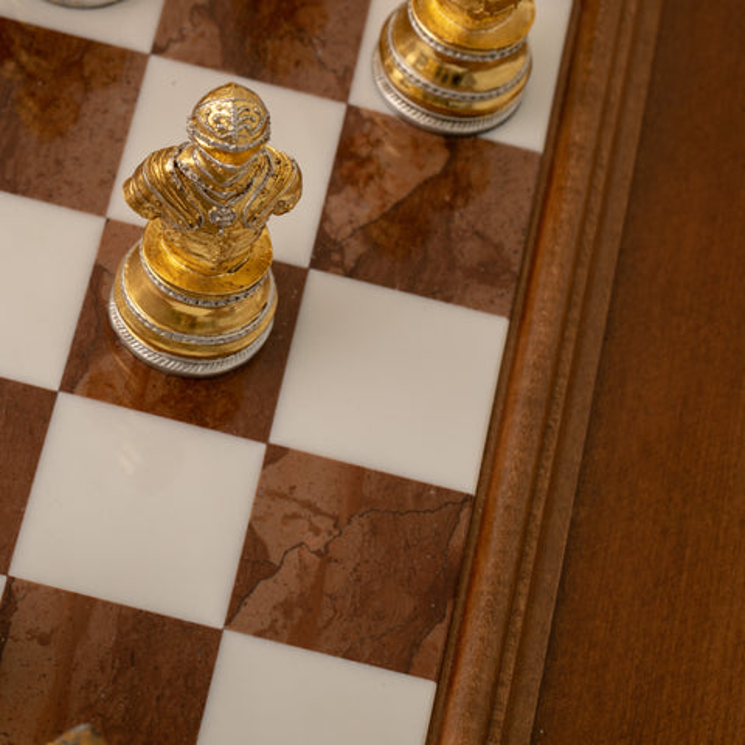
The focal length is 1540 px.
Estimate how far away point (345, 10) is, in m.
0.387
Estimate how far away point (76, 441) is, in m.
0.347
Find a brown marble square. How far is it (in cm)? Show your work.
Location: (173, 391)
Endpoints: (76, 332), (278, 385)
Size in pixels = √((278 - 76)² + (385 - 332)²) = 209 px
Real size ≈ 4.8 cm
Distance from the camera = focal length · real size / size in pixels = 1540 · 4.8 / 209 = 35.4 cm
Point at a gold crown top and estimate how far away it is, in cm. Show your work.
Location: (230, 120)
Endpoints: (187, 123), (267, 117)
Size in pixels = √((267 - 187)² + (123 - 117)²) = 80 px
Real size ≈ 1.6 cm
Distance from the camera = focal length · real size / size in pixels = 1540 · 1.6 / 80 = 30.8 cm
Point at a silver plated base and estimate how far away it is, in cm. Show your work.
Location: (177, 360)
Endpoints: (120, 339), (247, 360)
Size in pixels = √((247 - 120)² + (360 - 339)²) = 129 px
Real size ≈ 2.9 cm
Distance from the camera = focal length · real size / size in pixels = 1540 · 2.9 / 129 = 34.6 cm
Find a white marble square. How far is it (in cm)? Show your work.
Location: (137, 509)
Endpoints: (34, 485), (242, 537)
Size in pixels = √((242 - 34)² + (537 - 485)²) = 214 px
Real size ≈ 4.8 cm
Distance from the camera = focal length · real size / size in pixels = 1540 · 4.8 / 214 = 34.5 cm
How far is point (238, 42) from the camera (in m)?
0.380
